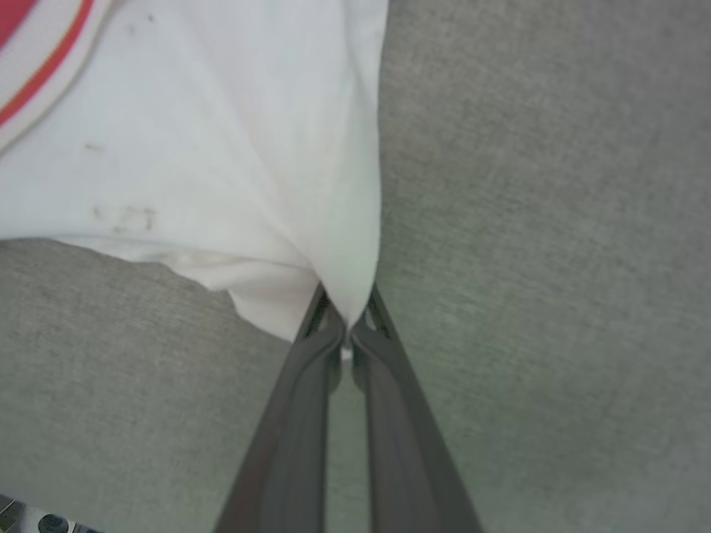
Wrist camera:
For this image, determine the depth of the spot at 168,339. Measure in inches. -> Approximately 4.0 inches.
Tell me the distance between the camera and the spot at 678,205. Measure in inches. -> Approximately 4.4 inches.
Give an estimate of the distance between the spot at 693,97 and the spot at 694,354. Measure in inches. -> Approximately 3.2 inches.
depth of the spot at 681,423
Measure in inches. -> Approximately 4.9 inches.
Which of these two is further from the camera: the spot at 633,367, the spot at 389,69? -> The spot at 633,367.
I'd like the distance from the camera to the spot at 694,354. Measure in inches. -> Approximately 4.7 inches.
Compute the depth of the spot at 693,97 in camera coordinates. Measure in inches. -> Approximately 4.3 inches.
